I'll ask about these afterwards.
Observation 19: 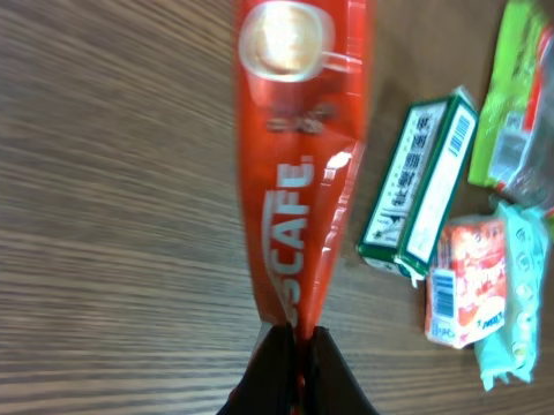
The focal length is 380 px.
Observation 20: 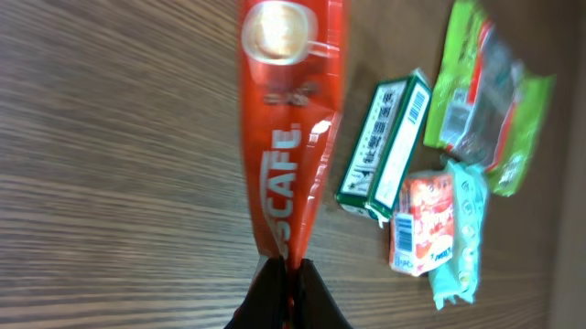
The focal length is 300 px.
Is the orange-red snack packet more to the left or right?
right
